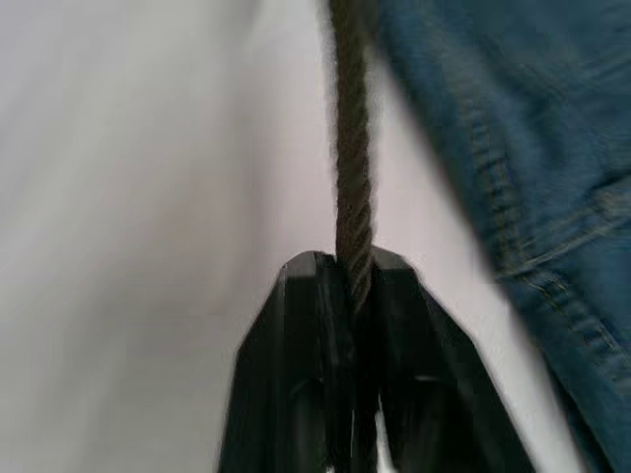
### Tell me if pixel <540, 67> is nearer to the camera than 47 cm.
yep

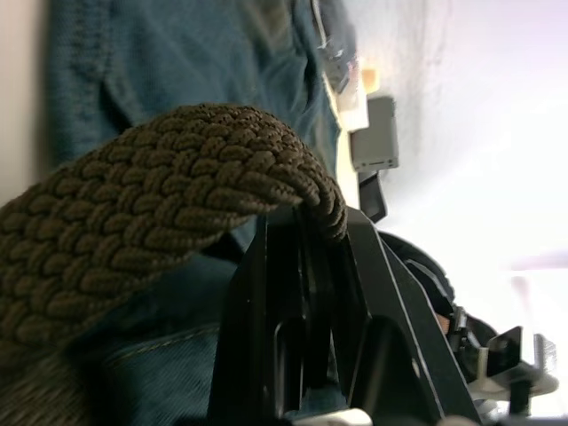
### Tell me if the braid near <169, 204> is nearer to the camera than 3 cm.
nope

